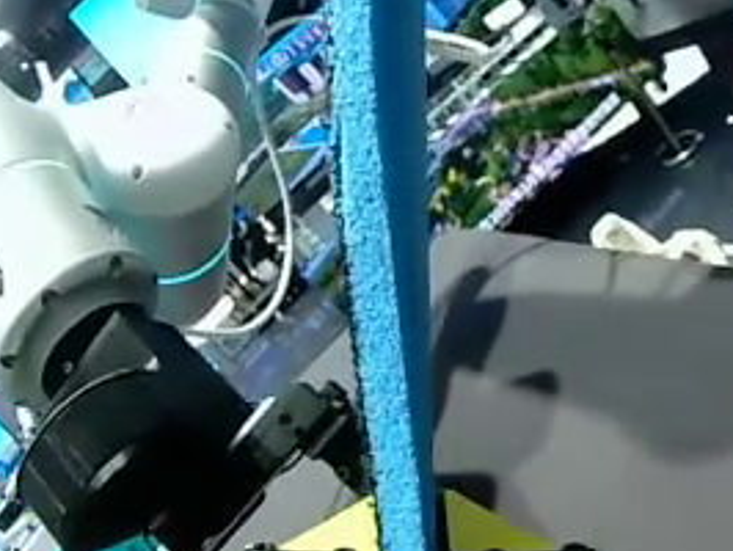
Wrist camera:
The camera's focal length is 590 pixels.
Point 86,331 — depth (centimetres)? 22.8 cm
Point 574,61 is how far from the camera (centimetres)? 227.0 cm
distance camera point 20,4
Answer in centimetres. 464.6 cm
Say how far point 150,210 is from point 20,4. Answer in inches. 241.4 in
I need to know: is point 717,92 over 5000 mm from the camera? no
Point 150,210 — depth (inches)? 12.1 in
